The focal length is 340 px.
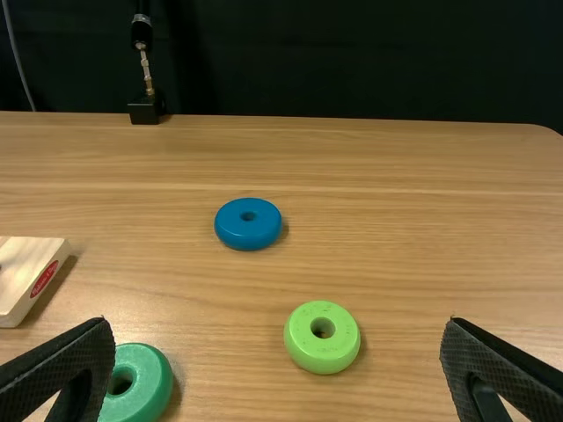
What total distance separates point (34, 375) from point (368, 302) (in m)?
0.253

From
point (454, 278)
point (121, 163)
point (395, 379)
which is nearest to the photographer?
point (395, 379)

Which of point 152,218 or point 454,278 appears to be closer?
point 454,278

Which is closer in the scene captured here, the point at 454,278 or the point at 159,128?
the point at 454,278

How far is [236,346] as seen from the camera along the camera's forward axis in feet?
0.814

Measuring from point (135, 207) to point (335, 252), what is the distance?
22.7cm

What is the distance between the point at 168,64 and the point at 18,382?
725 mm

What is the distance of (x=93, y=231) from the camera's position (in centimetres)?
34.8

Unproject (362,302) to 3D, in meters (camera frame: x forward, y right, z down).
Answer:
(0.282, 0.072, 0.075)

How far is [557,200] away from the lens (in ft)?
1.343

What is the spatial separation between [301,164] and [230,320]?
0.261 m

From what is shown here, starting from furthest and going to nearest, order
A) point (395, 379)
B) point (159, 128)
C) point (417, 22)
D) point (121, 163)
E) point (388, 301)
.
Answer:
point (417, 22), point (159, 128), point (121, 163), point (388, 301), point (395, 379)

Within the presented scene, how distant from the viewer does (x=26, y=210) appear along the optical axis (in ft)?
1.230

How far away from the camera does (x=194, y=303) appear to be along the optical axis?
10.95 inches

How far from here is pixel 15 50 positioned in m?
0.673

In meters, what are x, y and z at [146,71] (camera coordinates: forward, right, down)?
(0.568, -0.217, -0.237)

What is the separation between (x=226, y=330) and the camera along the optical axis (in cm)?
25.9

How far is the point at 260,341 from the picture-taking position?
0.828 ft

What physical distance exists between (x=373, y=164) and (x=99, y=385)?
1.439 feet

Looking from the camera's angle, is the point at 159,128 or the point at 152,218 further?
the point at 159,128

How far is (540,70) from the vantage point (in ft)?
2.197

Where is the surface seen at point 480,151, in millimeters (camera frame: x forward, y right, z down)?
(512, 310, -92)

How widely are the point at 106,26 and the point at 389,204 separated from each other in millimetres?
624
